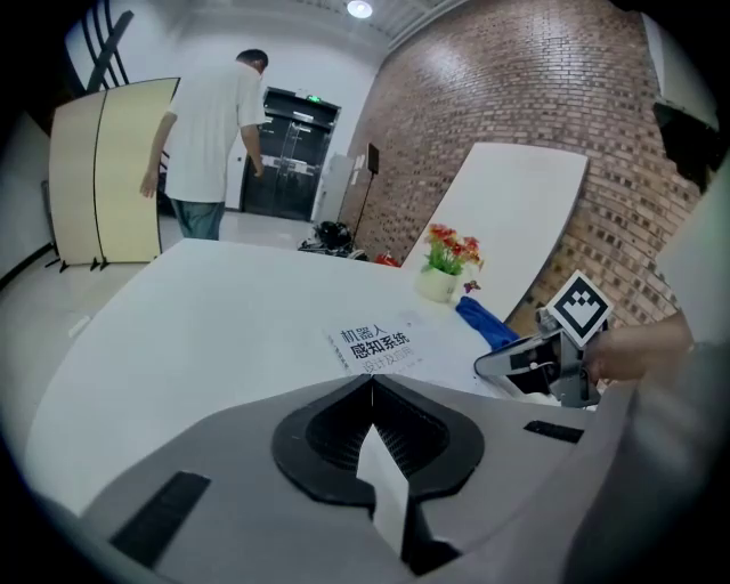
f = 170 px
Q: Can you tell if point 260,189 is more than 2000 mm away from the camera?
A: Yes.
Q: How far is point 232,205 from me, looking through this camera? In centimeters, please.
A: 349.4
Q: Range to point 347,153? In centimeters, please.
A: 387.1
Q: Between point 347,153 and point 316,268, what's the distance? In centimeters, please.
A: 503.4
